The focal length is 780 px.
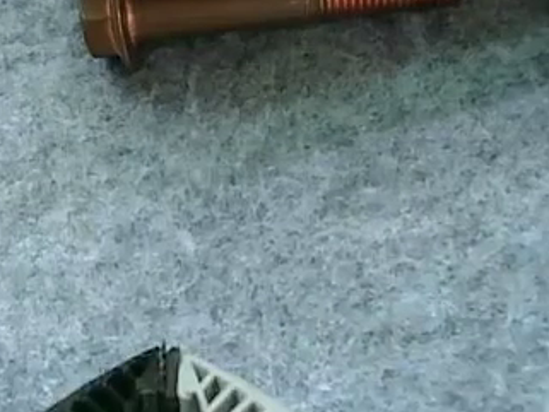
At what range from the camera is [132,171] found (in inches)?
5.74

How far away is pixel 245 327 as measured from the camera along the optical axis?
137 millimetres

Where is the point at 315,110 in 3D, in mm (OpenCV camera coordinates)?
(7, -18, 146)

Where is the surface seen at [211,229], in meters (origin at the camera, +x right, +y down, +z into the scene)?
(-0.012, 0.004, 0.142)

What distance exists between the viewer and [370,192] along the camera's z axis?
0.464ft

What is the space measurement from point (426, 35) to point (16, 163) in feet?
0.267

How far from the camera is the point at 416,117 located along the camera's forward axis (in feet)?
0.472

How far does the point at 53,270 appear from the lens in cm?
14.3

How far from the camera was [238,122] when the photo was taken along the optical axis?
0.480ft

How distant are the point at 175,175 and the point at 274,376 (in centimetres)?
4.2

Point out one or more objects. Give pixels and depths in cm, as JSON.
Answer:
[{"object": "loose bolt", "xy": [260, 2], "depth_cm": 14.6}]

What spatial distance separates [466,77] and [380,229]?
3.2cm

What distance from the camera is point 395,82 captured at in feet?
0.478

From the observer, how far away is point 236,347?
137mm

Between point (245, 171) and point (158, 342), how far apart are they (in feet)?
0.116
